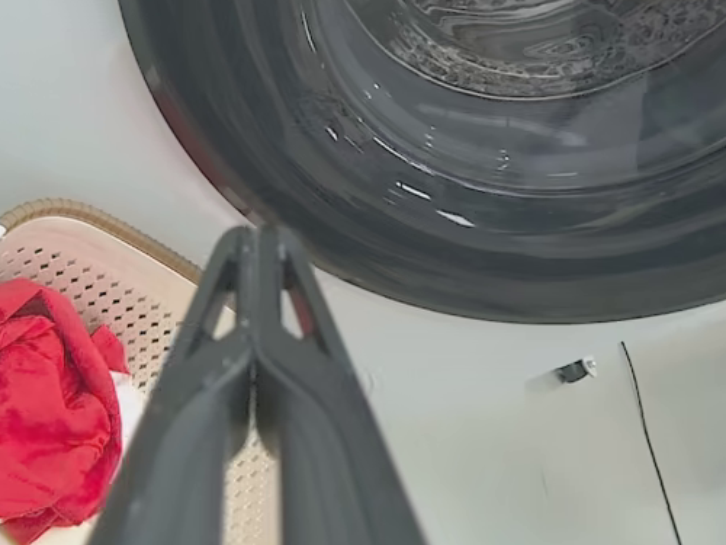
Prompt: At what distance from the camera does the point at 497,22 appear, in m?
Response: 0.441 m

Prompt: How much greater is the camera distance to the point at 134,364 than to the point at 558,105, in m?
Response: 0.115 m

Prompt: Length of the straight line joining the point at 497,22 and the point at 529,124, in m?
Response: 0.072 m

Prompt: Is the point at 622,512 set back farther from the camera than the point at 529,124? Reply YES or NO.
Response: YES

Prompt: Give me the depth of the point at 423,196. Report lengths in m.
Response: 0.476 m

